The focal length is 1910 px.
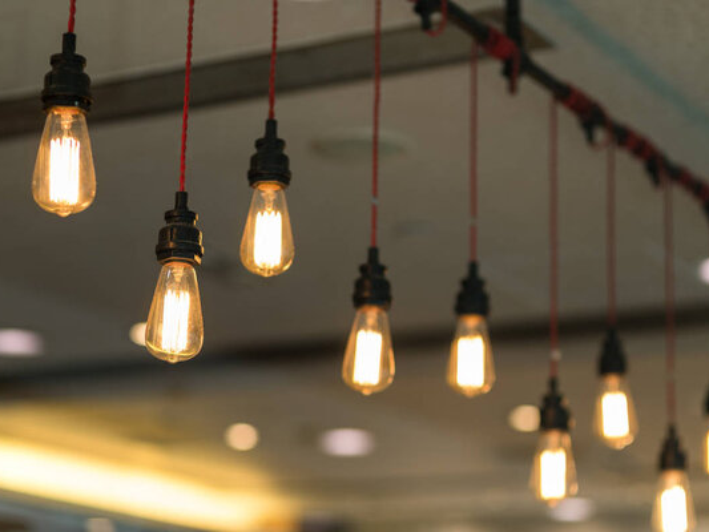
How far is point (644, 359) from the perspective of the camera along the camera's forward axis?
678 cm

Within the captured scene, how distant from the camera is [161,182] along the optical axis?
4.49 m

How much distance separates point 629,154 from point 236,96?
35.3 inches

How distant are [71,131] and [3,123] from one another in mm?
2050

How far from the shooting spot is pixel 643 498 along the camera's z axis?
36.2ft

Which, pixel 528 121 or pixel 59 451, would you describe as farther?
pixel 59 451

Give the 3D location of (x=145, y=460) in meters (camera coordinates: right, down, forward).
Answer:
(-1.18, 1.10, 10.78)

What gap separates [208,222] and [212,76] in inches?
46.8

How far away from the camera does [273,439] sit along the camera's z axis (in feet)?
31.3

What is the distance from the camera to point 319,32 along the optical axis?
137 inches

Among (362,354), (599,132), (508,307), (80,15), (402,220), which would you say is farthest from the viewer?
(508,307)

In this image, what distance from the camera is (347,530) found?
12.1 metres

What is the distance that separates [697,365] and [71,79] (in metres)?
5.06

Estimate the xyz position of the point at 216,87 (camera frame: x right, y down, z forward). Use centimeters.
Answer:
(-28, -36, 381)

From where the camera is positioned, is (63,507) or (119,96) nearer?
(119,96)

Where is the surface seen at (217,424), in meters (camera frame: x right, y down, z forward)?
(-0.65, 0.75, 9.04)

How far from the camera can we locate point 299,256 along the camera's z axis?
5.33 m

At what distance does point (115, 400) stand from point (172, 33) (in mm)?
5206

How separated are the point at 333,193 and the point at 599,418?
120cm

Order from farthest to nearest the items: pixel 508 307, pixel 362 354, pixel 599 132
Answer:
pixel 508 307
pixel 599 132
pixel 362 354

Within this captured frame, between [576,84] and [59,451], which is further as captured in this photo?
[59,451]

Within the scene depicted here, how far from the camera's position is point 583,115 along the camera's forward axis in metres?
3.52

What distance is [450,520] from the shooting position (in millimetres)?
11768
